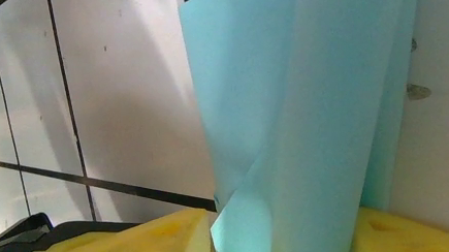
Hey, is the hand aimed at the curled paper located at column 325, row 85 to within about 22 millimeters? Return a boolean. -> false
